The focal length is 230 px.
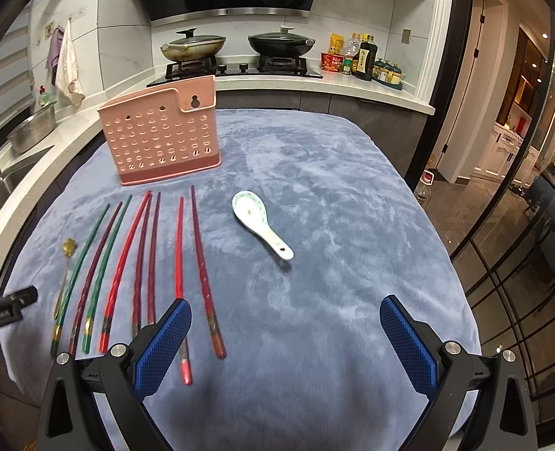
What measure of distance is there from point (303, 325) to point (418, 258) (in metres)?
0.164

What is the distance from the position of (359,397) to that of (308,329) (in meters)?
0.077

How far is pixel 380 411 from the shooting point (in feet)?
0.430

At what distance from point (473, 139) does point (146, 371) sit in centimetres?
257.4

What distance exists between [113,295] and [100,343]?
0.187ft

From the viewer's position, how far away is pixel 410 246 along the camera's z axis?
10.05 inches

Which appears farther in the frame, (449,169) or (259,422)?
(449,169)

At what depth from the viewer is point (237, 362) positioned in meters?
0.167

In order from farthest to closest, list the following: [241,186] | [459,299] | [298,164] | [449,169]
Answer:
[449,169]
[298,164]
[241,186]
[459,299]

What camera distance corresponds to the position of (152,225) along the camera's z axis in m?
0.272

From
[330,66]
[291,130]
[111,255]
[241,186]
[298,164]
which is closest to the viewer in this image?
[111,255]

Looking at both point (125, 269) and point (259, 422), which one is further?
point (125, 269)

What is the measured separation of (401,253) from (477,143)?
7.902 feet

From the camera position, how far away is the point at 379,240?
0.856ft

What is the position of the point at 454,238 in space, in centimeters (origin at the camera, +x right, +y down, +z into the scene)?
(131.0, 8.4, 136.5)

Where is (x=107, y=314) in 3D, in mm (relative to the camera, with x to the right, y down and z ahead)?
(-180, 90, 183)

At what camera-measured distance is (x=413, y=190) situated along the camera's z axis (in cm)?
122.1

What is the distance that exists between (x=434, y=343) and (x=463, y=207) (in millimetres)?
2295

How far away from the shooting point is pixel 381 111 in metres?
0.860

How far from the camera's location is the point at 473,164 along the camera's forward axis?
5.775 ft

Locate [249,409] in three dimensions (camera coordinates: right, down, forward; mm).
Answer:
(-23, 142, 139)

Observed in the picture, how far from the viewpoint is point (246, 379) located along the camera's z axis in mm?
157

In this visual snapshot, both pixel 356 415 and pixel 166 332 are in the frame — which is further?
pixel 356 415
